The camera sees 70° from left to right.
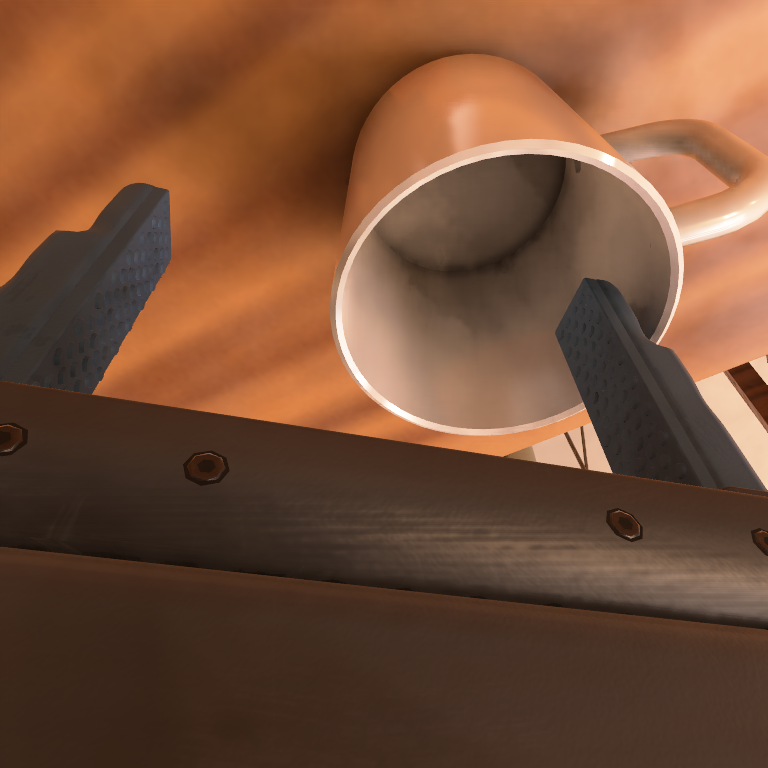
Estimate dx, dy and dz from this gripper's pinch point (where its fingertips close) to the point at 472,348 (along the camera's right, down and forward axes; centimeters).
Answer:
(3.3, 1.9, 5.1)

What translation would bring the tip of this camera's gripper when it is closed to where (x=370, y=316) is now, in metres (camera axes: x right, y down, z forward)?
(-0.004, 0.009, 0.032)

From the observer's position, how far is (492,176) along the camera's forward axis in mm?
212

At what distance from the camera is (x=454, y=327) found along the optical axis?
209 millimetres

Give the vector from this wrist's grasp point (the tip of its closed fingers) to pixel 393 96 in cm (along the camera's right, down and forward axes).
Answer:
(0.4, -6.3, 3.0)

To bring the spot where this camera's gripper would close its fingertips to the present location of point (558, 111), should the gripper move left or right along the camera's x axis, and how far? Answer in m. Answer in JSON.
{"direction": "right", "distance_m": 0.045}

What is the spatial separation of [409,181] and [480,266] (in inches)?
4.95

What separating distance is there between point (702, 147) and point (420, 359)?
107 mm

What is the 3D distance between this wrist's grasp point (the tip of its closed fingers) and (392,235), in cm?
8.5

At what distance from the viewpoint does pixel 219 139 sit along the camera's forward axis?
0.683 feet

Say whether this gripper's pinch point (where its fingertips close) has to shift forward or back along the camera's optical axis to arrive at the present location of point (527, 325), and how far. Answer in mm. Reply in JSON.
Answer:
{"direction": "forward", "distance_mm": 50}

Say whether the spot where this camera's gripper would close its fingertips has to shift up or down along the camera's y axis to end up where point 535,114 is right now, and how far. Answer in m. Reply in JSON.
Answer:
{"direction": "up", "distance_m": 0.032}

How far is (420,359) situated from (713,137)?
0.362 feet

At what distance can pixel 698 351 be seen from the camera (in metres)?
0.28

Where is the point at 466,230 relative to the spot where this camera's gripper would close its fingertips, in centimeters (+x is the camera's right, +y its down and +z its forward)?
(3.5, -3.2, 7.8)

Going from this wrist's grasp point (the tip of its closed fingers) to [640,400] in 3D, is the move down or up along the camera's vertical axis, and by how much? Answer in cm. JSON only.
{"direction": "down", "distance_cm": 3.5}

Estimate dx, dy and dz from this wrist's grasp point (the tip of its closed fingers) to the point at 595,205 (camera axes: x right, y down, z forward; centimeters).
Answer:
(7.2, -2.8, 3.3)

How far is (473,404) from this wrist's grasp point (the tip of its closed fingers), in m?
0.06

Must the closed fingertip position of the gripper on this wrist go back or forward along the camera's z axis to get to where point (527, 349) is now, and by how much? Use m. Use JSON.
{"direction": "forward", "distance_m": 0.042}

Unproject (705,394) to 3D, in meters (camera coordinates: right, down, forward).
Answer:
(1.064, 0.035, 1.801)
